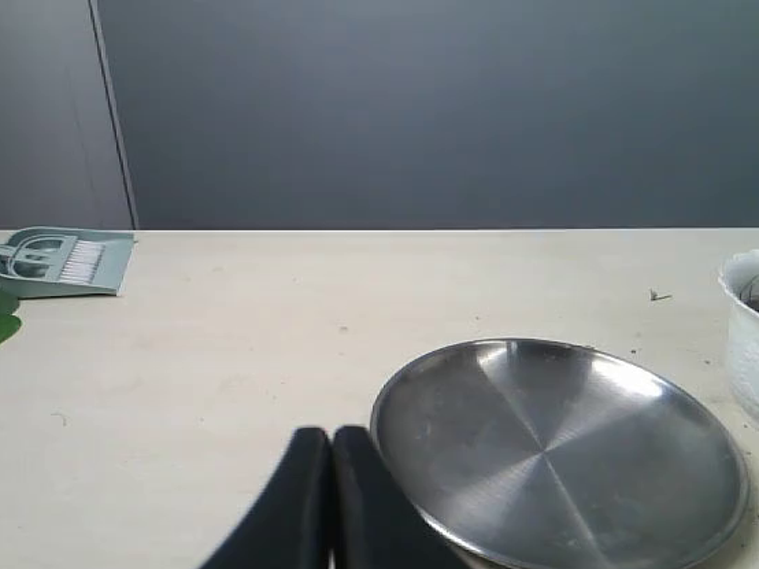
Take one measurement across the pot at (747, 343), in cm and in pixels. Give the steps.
Actual size: about 9.4 cm
Edges: (741, 254), (741, 405)
Size in the image = 405 - 254 = 151 px
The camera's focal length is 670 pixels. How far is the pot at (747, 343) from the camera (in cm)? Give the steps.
Depth = focal length * actual size / size in the image = 670 * 9.4 / 151 = 41.7 cm
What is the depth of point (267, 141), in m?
1.002
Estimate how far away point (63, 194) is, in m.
1.102
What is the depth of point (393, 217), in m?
1.050
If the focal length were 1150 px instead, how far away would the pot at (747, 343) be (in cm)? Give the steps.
Depth = focal length * actual size / size in the image = 1150 * 9.4 / 151 = 71.6 cm
